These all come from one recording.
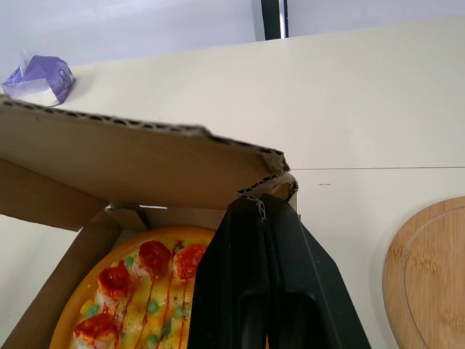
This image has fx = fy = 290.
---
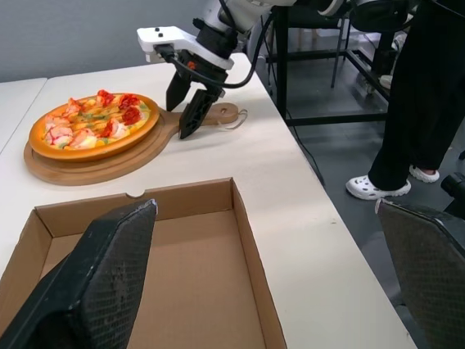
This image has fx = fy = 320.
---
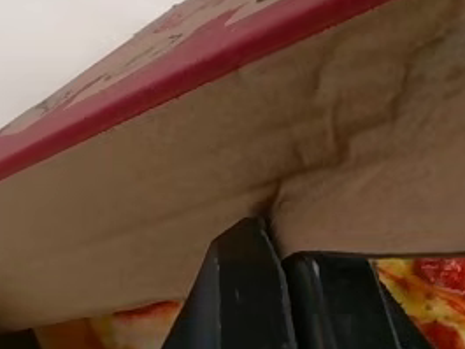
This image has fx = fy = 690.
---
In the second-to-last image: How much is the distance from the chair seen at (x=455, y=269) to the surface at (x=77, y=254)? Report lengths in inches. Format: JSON {"answer_in": 3.0}
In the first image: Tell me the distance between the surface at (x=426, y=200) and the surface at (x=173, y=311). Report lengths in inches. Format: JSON {"answer_in": 9.5}
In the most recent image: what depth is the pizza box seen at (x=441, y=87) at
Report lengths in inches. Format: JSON {"answer_in": 2.7}
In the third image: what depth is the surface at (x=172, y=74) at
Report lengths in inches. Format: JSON {"answer_in": 3.6}
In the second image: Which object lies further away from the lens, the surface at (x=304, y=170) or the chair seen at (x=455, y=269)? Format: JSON {"answer": "surface at (x=304, y=170)"}
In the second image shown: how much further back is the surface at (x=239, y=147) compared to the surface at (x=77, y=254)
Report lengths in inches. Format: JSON {"answer_in": 14.3}
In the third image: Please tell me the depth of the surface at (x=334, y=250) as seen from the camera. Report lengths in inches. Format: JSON {"answer_in": 3.2}
